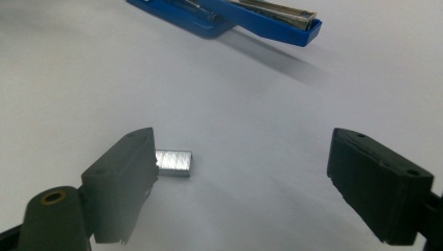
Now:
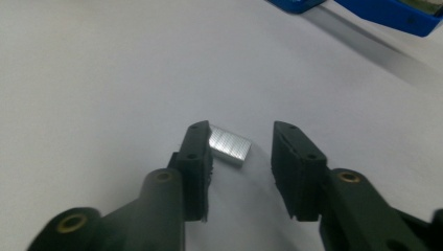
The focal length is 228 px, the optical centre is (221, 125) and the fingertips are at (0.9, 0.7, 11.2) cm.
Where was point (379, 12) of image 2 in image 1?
[270, 30]
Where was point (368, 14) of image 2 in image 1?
[264, 33]
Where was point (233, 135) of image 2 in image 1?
[174, 151]
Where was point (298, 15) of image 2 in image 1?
[213, 39]
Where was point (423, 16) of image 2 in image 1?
[298, 31]
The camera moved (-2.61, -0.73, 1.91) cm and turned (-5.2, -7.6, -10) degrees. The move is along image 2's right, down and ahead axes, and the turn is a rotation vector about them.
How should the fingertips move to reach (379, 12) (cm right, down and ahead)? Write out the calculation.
Same point in image 1: (270, 30)
Lens distortion: small
Without the rotation = (270, 30) rotated by (5.2, 7.6, 10) degrees = (325, 14)
Disparity in x = 325 - 379 = -54 px
Pixels from centre = 325 - 221 = 104 px
Depth = (focal length * move right - pixels from centre * move ahead) / disparity = (228 * (-2.61) - 104 * 1.91) / (-54) = (-595.08 - 198.64) / (-54) = -793.72 / (-54) = 14.7 cm
Right of the camera ≈ 10.3 cm
Down from the camera ≈ -7.4 cm
From the fingertips = (right, down, depth) - fingertips = (10.3, -7.4, 14.7) - (0.9, 0.7, 11.2) = (9.4, -8.1, 3.5) cm
Between the fingers? no
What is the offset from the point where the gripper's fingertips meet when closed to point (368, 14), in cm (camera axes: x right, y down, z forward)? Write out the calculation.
Same point in image 1: (264, 33)
Lens distortion: small
Without the rotation = (264, 33) rotated by (5.2, 7.6, 10) degrees = (318, 16)
Disparity in x = 318 - 368 = -50 px
Pixels from centre = 318 - 221 = 97 px
Depth = (focal length * move right - pixels from centre * move ahead) / disparity = (228 * (-2.61) - 97 * 1.91) / (-50) = (-595.08 - 185.27) / (-50) = -780.35 / (-50) = 15.6 cm
Right of the camera ≈ 10.2 cm
Down from the camera ≈ -7.7 cm
From the fingertips = (right, down, depth) - fingertips = (10.2, -7.7, 15.6) - (0.9, 0.7, 11.2) = (9.3, -8.4, 4.4) cm
Between the fingers? no
